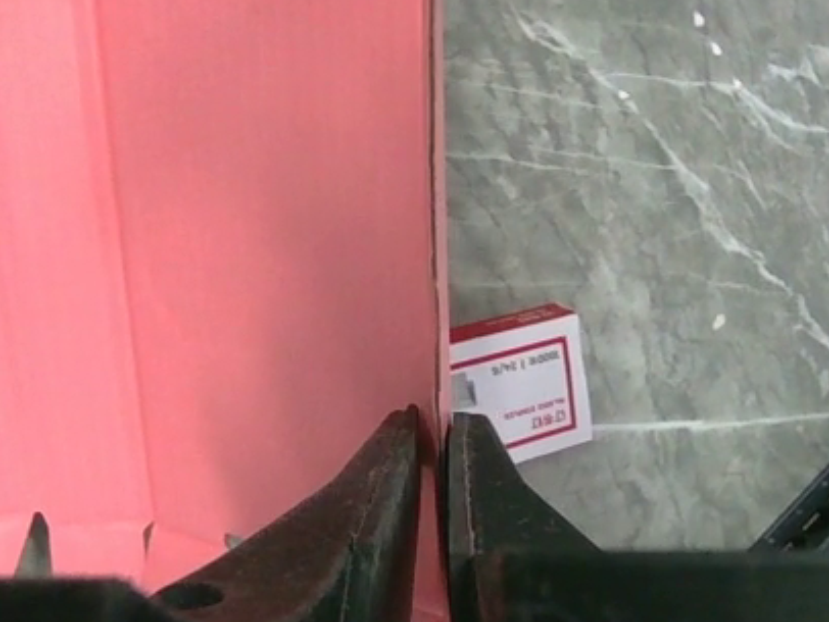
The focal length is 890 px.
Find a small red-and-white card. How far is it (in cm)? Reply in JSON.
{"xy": [517, 378], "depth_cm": 23.7}
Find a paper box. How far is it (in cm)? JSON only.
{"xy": [19, 168], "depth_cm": 18.0}
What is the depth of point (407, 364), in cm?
14.8
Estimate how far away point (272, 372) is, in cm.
16.7
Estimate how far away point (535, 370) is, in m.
0.24
